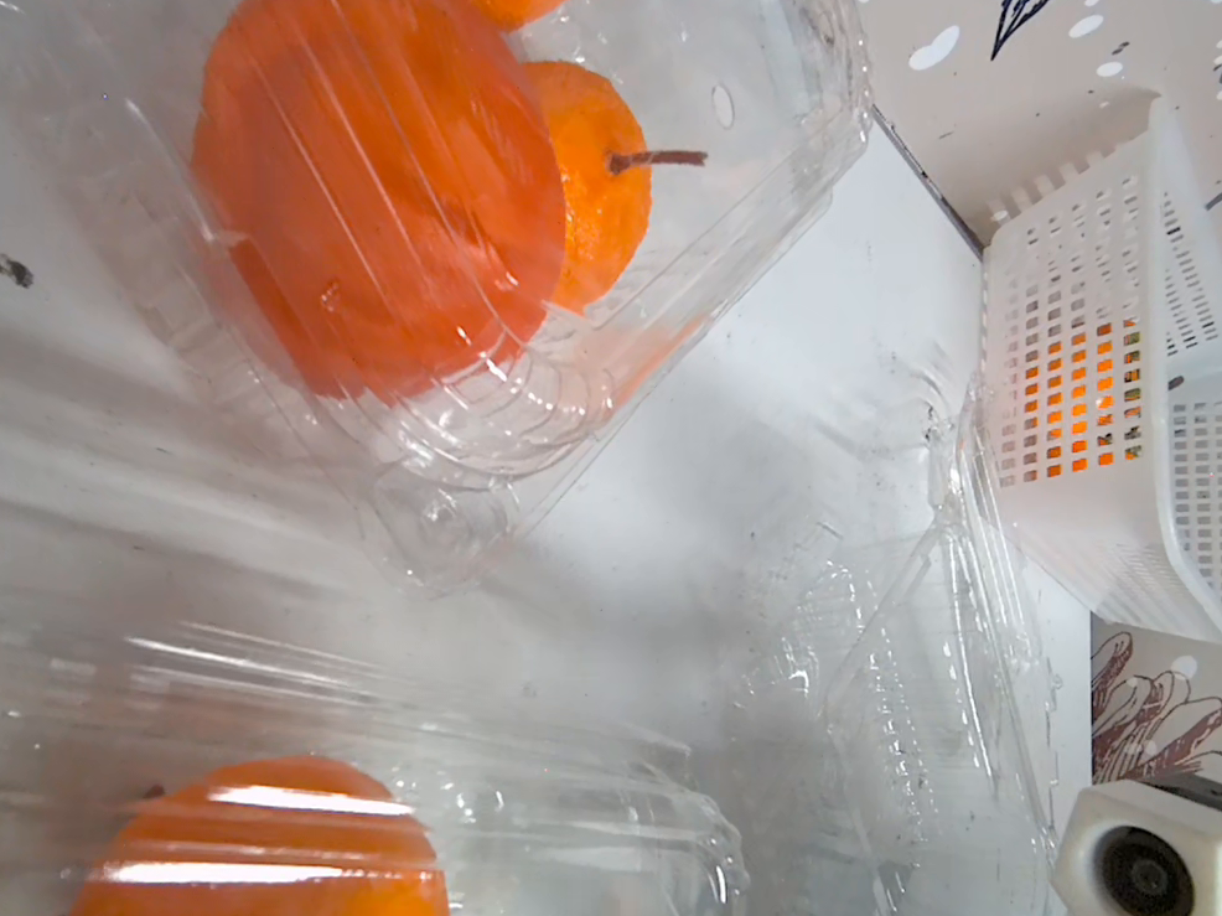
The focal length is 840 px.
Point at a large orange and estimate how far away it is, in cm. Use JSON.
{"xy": [374, 144], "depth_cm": 14.6}
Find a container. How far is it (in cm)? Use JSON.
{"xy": [307, 227], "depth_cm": 14.8}
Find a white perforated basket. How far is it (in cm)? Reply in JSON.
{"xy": [1109, 320], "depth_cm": 47.1}
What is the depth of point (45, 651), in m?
0.162
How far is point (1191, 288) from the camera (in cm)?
62.6
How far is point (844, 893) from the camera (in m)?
0.380
